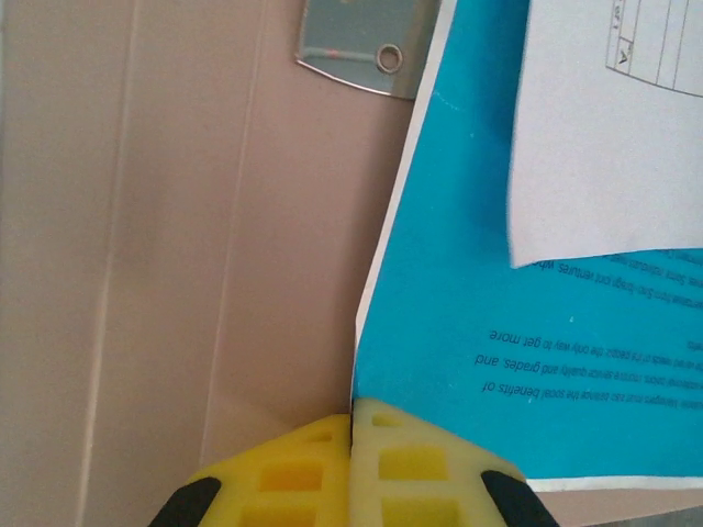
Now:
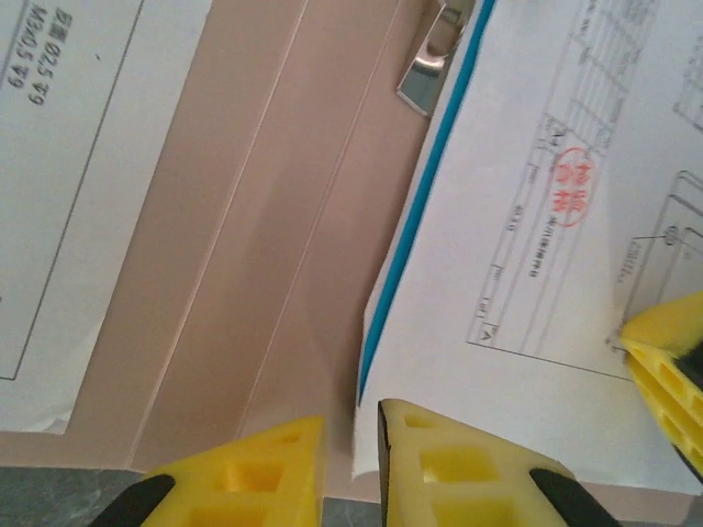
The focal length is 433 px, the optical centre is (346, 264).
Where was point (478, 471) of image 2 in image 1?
on the gripper
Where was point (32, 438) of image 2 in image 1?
out of view
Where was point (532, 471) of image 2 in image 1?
on the gripper
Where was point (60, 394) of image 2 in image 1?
out of view
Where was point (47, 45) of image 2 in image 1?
out of view
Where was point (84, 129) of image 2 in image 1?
out of view
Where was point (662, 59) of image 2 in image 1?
out of view
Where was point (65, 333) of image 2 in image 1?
out of view
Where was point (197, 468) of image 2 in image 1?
on the gripper
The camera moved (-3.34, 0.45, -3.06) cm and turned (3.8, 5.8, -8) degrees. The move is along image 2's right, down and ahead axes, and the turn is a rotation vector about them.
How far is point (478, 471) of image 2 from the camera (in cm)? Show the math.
In image 1: it moves with the camera, so can't triangulate
Depth by eye ≈ 6.5 cm
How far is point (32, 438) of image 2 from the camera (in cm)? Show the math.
In image 1: out of view, so can't triangulate
Depth by eye ≈ 8.9 cm
